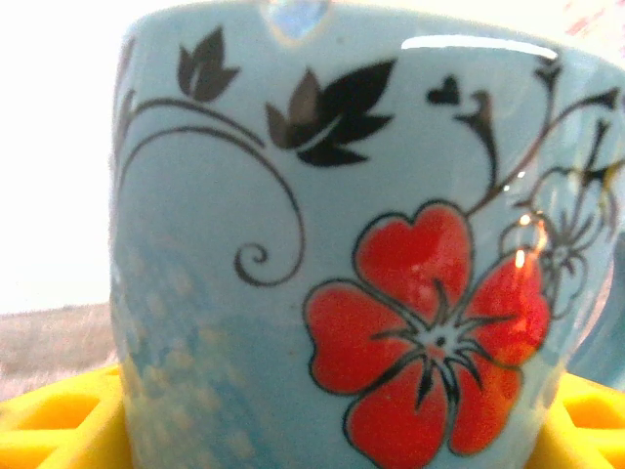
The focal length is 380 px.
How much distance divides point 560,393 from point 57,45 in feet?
1.17

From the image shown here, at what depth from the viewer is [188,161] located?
0.05 metres

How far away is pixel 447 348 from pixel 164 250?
4.0cm

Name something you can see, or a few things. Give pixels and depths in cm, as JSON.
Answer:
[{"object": "red flower", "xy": [430, 333], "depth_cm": 5.0}]

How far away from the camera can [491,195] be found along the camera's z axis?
0.05 meters

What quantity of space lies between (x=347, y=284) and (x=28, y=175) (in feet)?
1.18

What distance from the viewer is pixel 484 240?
0.05 metres

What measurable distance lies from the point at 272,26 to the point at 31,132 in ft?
1.11

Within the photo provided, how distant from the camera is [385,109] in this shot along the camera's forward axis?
0.04m

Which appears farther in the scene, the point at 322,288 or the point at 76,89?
the point at 76,89

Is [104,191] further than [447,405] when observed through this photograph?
Yes

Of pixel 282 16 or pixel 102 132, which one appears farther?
pixel 102 132

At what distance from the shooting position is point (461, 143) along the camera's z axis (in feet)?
0.15

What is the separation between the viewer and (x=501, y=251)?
0.161 feet

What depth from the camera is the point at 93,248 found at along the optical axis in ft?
1.18

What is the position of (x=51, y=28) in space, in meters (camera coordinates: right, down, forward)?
(-0.191, -0.148, 0.272)

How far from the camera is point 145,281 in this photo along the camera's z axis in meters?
0.05

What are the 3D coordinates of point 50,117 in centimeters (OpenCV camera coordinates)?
(-20.9, -9.2, 29.7)
